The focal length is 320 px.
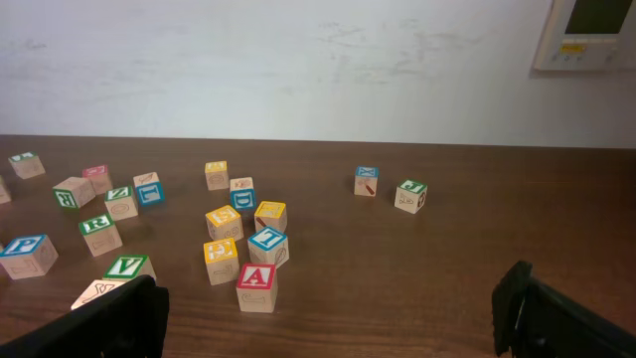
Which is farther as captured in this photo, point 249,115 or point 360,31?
point 249,115

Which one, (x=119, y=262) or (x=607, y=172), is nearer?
(x=119, y=262)

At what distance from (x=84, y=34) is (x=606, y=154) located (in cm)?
95.8

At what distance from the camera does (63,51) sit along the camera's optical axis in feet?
1.892

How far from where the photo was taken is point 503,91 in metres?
0.566

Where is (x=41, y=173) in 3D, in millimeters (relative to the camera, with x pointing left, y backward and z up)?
(445, -518, 8)

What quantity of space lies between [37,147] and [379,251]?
0.665 meters

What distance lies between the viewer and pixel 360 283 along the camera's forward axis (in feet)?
1.051

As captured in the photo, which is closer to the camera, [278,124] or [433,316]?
[433,316]

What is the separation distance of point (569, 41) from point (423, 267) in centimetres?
45.5

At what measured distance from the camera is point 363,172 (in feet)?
1.493

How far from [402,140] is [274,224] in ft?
1.176

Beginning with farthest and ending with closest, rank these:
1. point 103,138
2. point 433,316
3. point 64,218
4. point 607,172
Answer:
point 103,138, point 607,172, point 64,218, point 433,316

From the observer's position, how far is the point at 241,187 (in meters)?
0.424

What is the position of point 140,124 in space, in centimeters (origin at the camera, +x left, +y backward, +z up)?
(34.9, -64.1, 10.7)

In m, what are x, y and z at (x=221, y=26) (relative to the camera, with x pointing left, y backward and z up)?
(0.159, -0.541, 0.256)

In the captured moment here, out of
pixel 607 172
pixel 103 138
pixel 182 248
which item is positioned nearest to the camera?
pixel 182 248

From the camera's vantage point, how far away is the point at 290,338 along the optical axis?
0.882 feet

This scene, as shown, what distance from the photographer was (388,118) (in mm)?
605

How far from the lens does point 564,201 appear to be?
0.448 meters

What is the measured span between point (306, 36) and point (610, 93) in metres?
0.537

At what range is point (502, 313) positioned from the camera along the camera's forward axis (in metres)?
0.089

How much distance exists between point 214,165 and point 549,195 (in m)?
0.490
